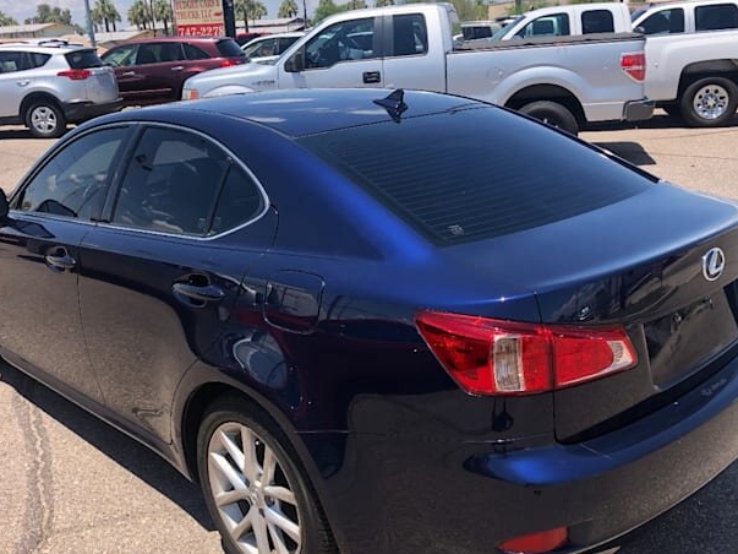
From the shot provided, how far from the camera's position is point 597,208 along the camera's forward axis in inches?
112

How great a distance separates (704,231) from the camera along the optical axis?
8.55ft

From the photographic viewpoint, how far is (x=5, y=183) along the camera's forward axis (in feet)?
38.4

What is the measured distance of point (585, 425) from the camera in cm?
223

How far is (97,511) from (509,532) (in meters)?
1.96

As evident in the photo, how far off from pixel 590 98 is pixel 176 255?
8.57m

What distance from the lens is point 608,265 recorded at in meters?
2.31

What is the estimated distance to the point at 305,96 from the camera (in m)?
3.68

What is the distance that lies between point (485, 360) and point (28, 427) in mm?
2974

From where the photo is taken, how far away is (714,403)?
2.51 metres

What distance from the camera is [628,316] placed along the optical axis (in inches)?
88.8

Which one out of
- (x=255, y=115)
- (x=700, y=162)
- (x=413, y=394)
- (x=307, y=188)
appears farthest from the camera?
(x=700, y=162)

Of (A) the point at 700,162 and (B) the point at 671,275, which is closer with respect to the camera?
(B) the point at 671,275

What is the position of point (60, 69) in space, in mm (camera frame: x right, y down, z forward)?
(-5966, -4012, 16011)

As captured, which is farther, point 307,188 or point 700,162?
point 700,162

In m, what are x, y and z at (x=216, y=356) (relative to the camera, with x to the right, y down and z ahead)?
(-0.50, 0.26, 2.71)

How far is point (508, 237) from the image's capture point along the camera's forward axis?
2.54 metres

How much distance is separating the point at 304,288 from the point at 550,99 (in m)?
8.89

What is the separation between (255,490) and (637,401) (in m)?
1.29

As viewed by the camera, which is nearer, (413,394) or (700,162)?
(413,394)

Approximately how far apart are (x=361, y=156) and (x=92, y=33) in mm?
34239

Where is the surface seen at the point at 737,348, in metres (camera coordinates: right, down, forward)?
(1.24, 0.24, 2.74)

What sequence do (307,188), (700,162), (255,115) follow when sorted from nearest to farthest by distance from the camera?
1. (307,188)
2. (255,115)
3. (700,162)
